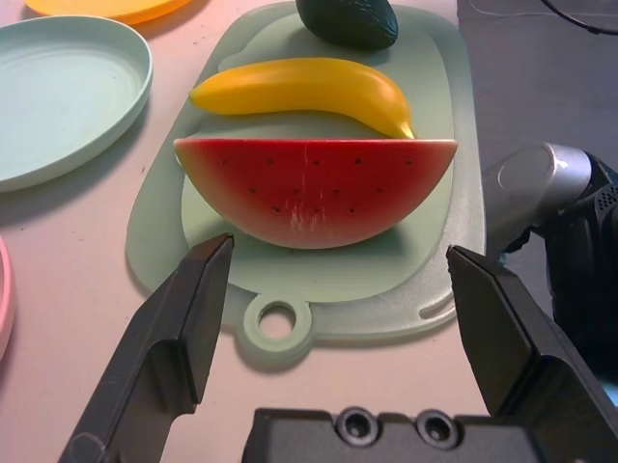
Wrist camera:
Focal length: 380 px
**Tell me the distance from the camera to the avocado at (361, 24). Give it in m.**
0.300 m.

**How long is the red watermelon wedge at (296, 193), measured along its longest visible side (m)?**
0.110 m.

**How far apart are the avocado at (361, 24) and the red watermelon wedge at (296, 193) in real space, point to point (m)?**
0.193 m.

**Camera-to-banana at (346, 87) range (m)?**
0.252 m.

